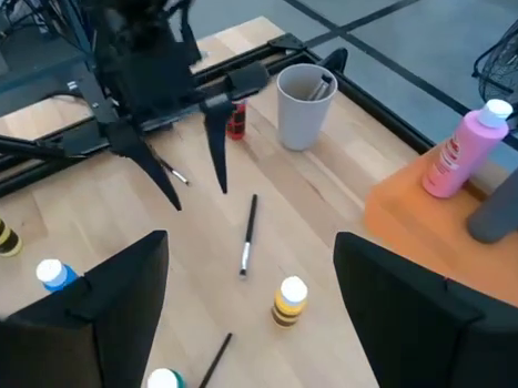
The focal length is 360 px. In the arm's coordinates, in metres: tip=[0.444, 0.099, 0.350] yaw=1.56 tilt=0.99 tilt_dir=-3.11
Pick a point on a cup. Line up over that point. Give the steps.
Cup: pixel (303, 111)
Spot straight below the gripper: below the image
Gap right in the image ≈ 0.089 m
Gap up in the image ≈ 0.344 m
Image right, in the arm's axes = (cos(yaw), sin(yaw)) = (cos(1.56), sin(1.56)) = (0.011, 1.000)
Image up, in the arm's axes = (-sin(yaw), cos(yaw)) = (-1.000, 0.011)
Move = gap right * image right + gap up * image up = 0.089 * (0.011, 1.000) + 0.344 * (-1.000, 0.011) = (-0.343, 0.093) m
Goal = tip + move = (0.444, 0.099) + (-0.343, 0.093) = (0.101, 0.192) m
Length of the move = sqrt((-0.343)^2 + 0.093^2) = 0.355 m
Already lined up (within 0.02 m)? 0.355 >= 0.02, so no
